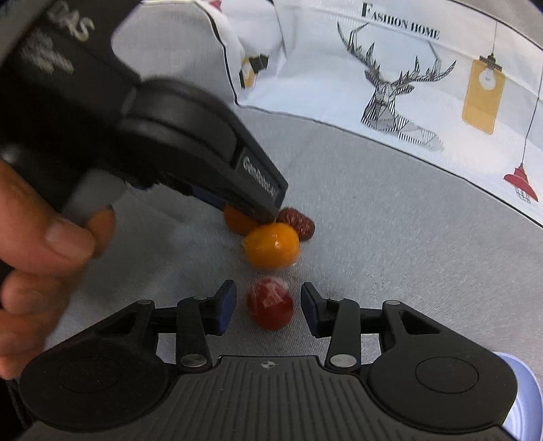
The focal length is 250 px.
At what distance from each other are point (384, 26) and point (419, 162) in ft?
0.761

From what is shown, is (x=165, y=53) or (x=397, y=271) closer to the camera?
(x=397, y=271)

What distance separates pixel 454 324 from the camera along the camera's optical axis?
15.5cm

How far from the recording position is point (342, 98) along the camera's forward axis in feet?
1.116

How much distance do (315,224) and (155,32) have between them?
267 millimetres

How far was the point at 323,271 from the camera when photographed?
0.632 feet

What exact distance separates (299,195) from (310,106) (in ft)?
0.595

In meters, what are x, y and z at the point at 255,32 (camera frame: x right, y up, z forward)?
(-0.021, 0.294, 0.297)

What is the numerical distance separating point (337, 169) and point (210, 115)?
212mm

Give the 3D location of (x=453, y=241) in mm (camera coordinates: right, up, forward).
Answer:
(179, -13, 199)

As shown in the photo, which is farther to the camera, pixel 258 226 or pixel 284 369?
pixel 258 226

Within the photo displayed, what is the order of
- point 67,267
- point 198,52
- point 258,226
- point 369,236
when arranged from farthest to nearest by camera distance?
point 198,52 → point 369,236 → point 258,226 → point 67,267

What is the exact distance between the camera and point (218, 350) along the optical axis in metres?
0.160

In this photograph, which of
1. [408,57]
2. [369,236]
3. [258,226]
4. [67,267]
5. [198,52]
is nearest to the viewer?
[67,267]

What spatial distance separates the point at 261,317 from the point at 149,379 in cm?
11.1

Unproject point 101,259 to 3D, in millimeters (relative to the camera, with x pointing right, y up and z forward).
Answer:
(-160, -29, 204)

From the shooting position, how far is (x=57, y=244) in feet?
0.211

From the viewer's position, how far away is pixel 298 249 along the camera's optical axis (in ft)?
0.606

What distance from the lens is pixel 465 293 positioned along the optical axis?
168 millimetres

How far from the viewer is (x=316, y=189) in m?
0.242

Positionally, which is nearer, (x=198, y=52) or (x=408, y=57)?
(x=198, y=52)

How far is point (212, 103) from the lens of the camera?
68mm

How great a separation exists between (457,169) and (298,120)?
8.89 inches
